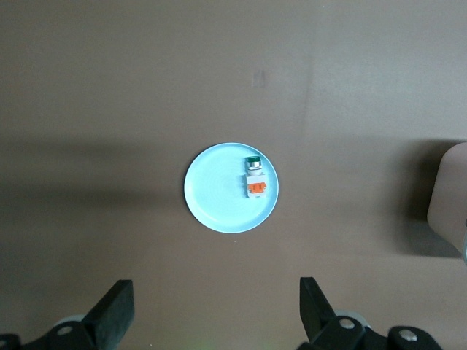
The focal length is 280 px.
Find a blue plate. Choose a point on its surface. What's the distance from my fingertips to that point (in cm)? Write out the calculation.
Where the fingertips would meet: at (218, 285), depth ≈ 16.4 cm
Blue plate: at (217, 200), depth ≈ 57.1 cm
Forward = object depth - fingertip depth = 57.1 - 16.4 = 40.7 cm
Right of the fingertips ≈ -2.6 cm
Down from the fingertips ≈ -1.6 cm
Straight-line distance = sqrt(forward^2 + right^2 + down^2) = sqrt(40.7^2 + (-2.6)^2 + (-1.6)^2) = 40.8 cm
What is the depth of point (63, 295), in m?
0.62
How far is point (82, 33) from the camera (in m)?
0.50
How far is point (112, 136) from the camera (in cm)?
53.9
